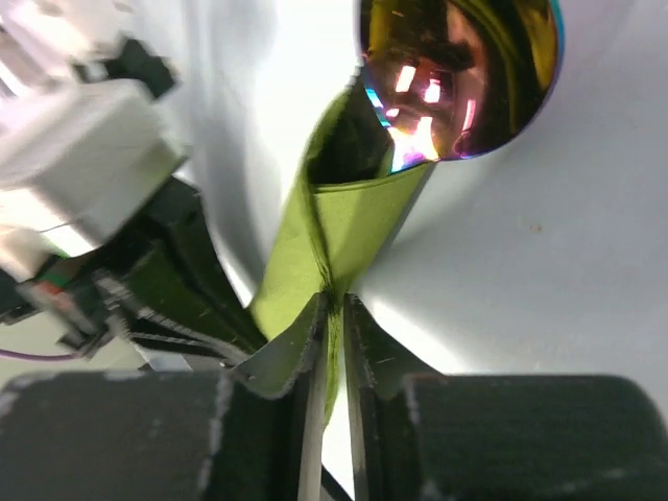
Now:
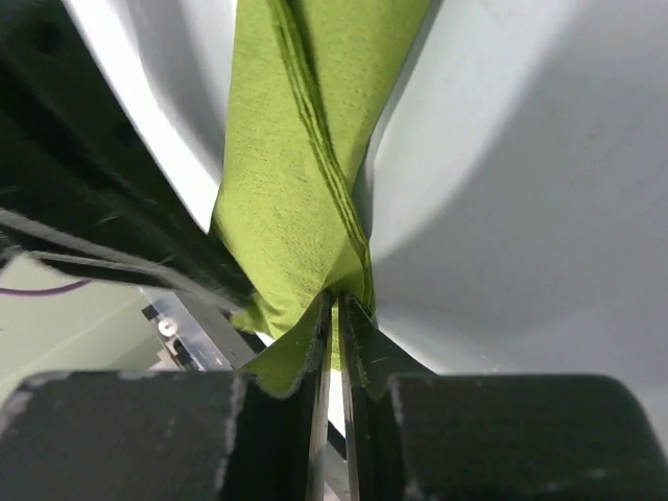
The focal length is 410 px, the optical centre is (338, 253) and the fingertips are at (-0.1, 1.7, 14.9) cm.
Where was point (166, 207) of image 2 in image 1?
[231, 309]
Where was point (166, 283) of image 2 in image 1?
[221, 355]
